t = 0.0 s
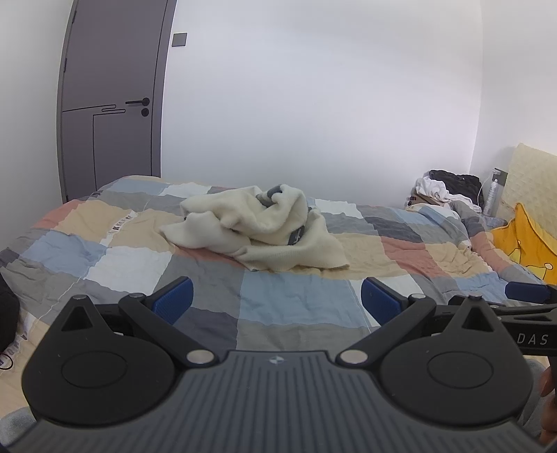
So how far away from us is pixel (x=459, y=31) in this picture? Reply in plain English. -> Estimated at 1.19 m.
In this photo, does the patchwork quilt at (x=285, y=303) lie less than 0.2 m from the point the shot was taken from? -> No
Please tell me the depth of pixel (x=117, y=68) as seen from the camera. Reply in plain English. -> I'd say 1.38 m.
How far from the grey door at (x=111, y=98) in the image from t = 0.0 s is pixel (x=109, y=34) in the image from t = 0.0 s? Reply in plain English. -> Roughly 0.54 m.
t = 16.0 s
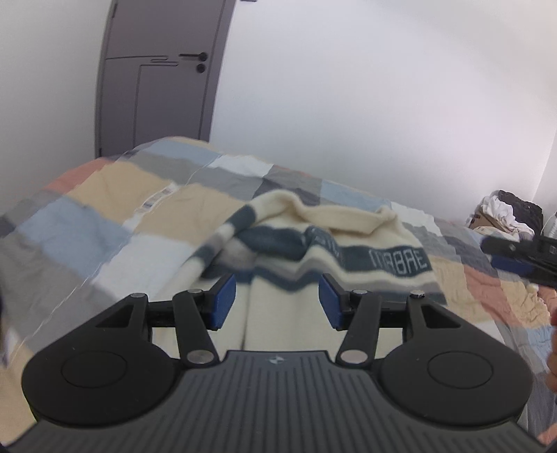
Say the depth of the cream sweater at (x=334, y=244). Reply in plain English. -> Close to 0.52 m.
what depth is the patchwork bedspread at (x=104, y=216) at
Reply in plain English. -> About 0.49 m from the camera.
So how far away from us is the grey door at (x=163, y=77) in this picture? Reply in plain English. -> I'd estimate 1.39 m.
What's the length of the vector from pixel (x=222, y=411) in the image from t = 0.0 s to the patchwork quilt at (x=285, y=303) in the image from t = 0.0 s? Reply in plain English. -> Approximately 0.52 m.
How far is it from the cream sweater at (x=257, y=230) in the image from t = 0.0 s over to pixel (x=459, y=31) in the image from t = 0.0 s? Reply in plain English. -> About 2.07 m, straight-line.
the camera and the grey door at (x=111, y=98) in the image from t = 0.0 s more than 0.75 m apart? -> Yes
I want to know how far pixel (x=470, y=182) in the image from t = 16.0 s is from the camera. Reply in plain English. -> Pixel (x=470, y=182) in the image from t = 16.0 s sits about 1.28 m away.
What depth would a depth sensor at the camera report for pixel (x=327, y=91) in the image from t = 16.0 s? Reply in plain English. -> Depth: 1.28 m.
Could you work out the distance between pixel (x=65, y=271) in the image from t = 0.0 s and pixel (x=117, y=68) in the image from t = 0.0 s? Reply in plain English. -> ~1.63 m
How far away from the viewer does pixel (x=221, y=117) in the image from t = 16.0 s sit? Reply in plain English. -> Close to 1.46 m.
